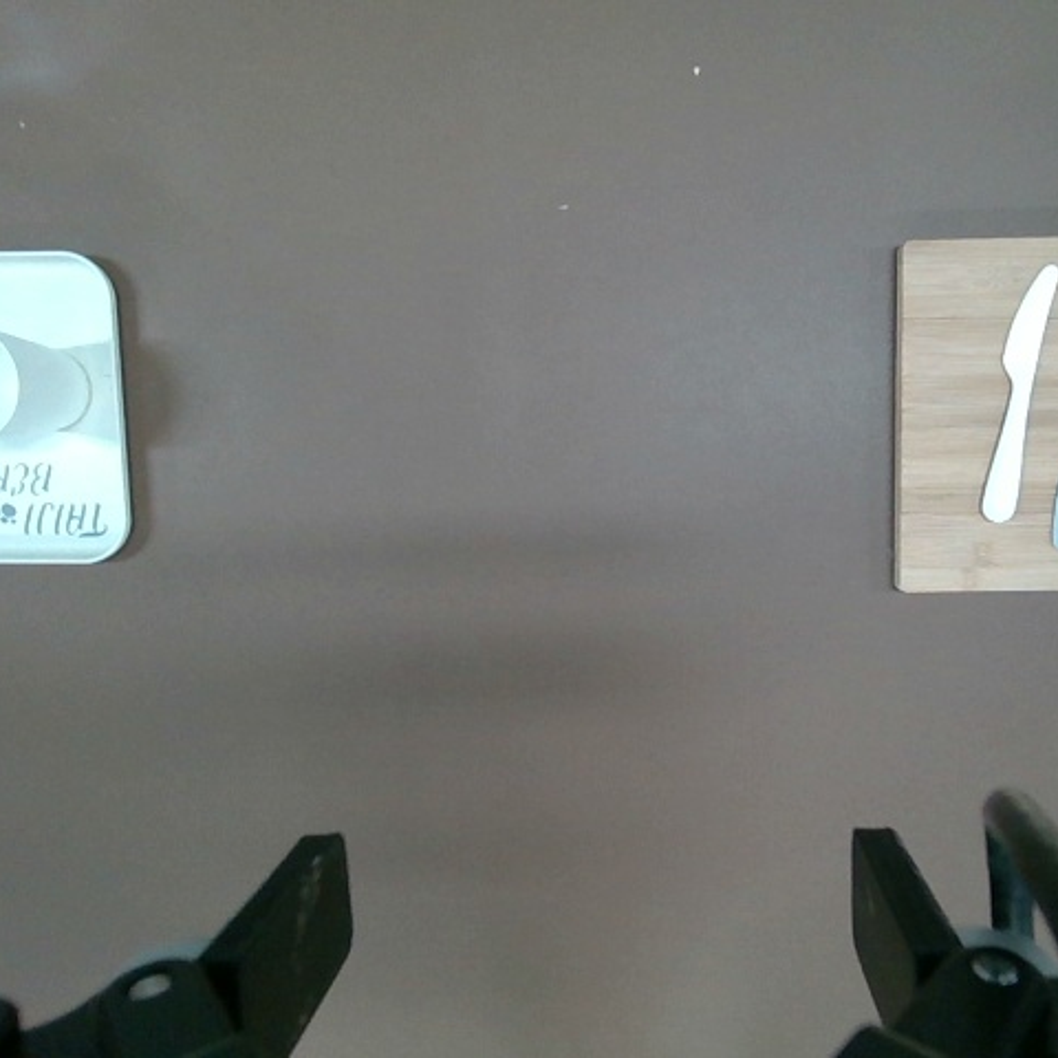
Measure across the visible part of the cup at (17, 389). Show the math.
True size ≈ 6.6 cm
Edge pixels: (17, 338), (17, 437)
Size in the image = 437 - 338 = 99 px
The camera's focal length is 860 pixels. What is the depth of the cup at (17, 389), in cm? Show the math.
Depth = focal length · true size / size in the image = 860 · 6.6 / 99 = 57.3 cm
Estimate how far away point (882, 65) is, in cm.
56.6
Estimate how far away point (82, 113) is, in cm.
58.6
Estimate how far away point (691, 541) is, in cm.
60.7
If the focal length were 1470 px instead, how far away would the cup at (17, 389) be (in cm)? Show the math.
Depth = focal length · true size / size in the image = 1470 · 6.6 / 99 = 98.0 cm
